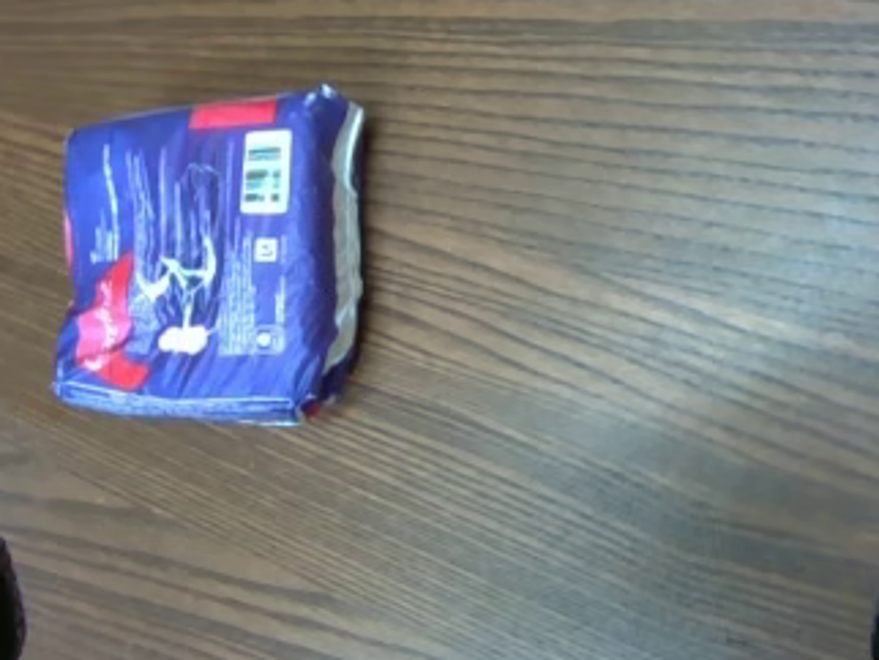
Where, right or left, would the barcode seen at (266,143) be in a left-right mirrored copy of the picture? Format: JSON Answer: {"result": "right"}
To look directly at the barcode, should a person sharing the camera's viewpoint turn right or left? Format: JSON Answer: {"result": "left"}
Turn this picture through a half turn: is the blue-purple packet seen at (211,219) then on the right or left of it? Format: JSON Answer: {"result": "right"}
